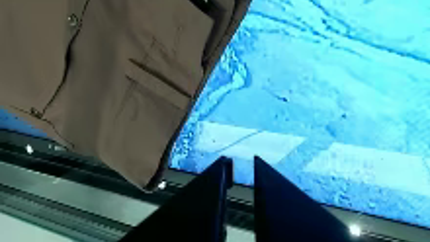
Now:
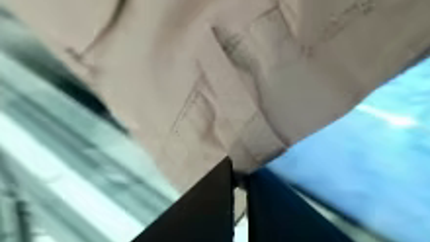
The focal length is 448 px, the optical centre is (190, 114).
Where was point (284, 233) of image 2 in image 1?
on the gripper
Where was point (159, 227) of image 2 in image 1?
on the gripper
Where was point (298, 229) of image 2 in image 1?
on the gripper
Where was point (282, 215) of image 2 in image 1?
on the gripper
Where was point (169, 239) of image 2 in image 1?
on the gripper
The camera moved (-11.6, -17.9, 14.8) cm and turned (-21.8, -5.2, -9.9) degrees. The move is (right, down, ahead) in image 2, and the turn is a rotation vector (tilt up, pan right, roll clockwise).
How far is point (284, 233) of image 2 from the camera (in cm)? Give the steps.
Same point in image 1: it moves with the camera, so can't triangulate
Depth ≈ 10.7 cm
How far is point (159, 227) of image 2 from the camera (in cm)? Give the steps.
Same point in image 1: it moves with the camera, so can't triangulate
Depth ≈ 11.0 cm
